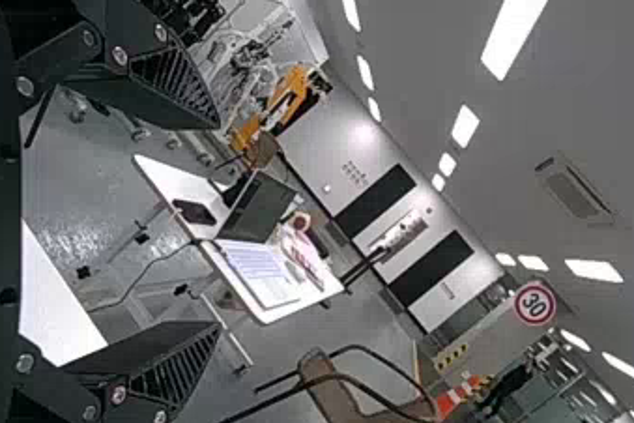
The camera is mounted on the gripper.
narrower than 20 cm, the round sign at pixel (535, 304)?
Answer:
no
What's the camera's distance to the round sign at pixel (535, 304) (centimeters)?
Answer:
448.9 cm
